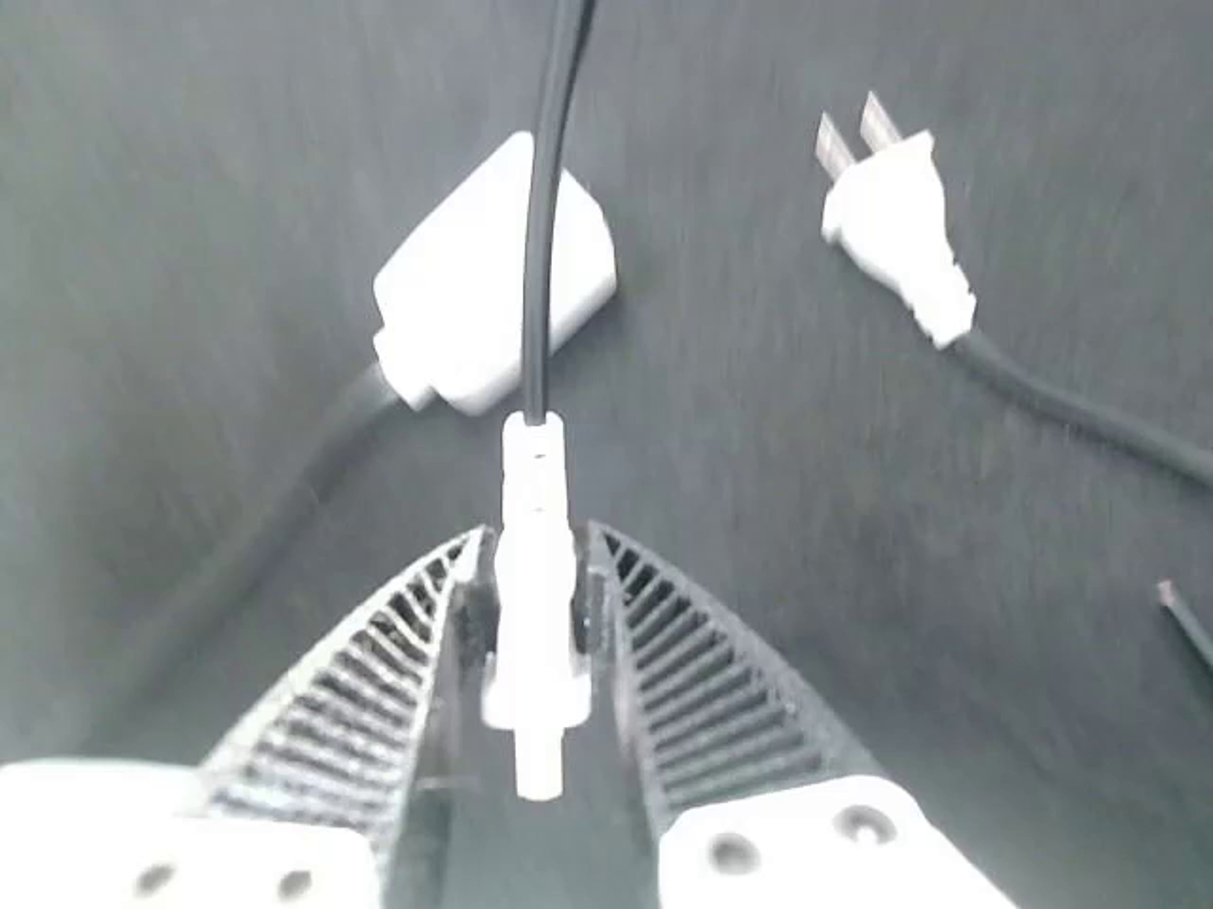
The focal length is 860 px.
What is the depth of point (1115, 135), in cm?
20.4
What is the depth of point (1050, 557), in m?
0.18
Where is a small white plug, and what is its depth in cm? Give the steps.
Location: (882, 209)
Endpoints: (826, 241), (944, 210)
Span in the image = √((944 - 826)² + (241 - 210)²) = 122 px
Real span ≈ 2.8 cm
Depth = focal length · real span / span in the image = 860 · 2.8 / 122 = 19.7 cm
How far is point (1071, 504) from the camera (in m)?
0.18
